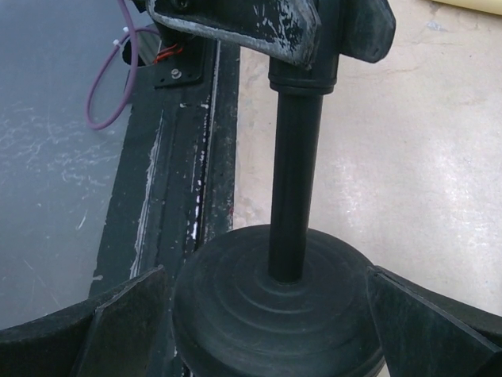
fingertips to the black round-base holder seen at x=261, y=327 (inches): 0.8
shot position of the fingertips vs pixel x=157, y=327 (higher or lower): higher
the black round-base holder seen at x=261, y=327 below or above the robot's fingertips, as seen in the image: below
